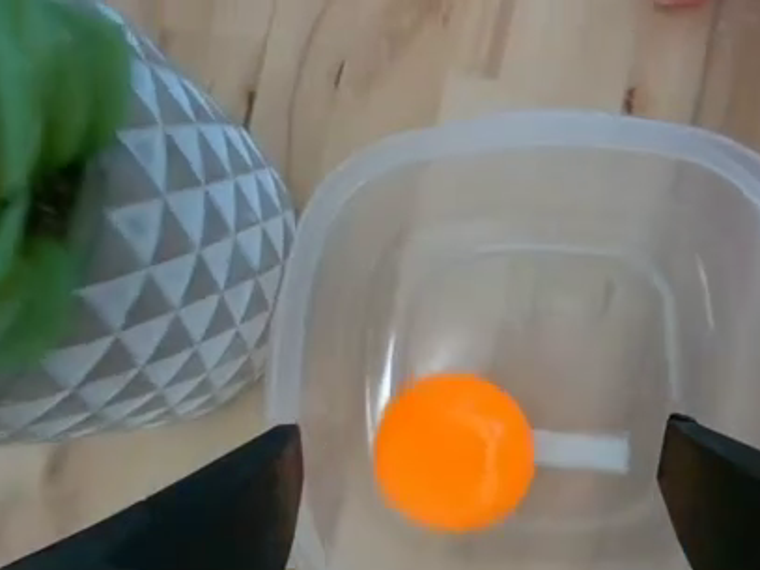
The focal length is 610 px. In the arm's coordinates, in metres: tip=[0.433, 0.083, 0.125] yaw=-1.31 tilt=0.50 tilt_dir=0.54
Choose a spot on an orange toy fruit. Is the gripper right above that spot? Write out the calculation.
Orange toy fruit: pixel (454, 447)
Spot straight below the gripper: (491, 438)
Gap right in the picture ≈ -0.011 m
Gap up in the picture ≈ -0.003 m
Picture right, in the arm's axes = (cos(yaw), sin(yaw)) = (cos(-1.31), sin(-1.31)) = (0.258, -0.966)
Picture up, in the arm's axes = (-sin(yaw), cos(yaw)) = (0.966, 0.258)
Move = gap right × picture right + gap up × picture up = -0.011 × (0.258, -0.966) + (-0.003) × (0.966, 0.258) = (-0.006, 0.010) m
Goal = tip + move = (0.433, 0.083) + (-0.006, 0.010) = (0.427, 0.093) m
Length of the move = √((-0.006)² + 0.010²) = 0.012 m
Lined up (within 0.02 m)? 0.012 < 0.02, so yes
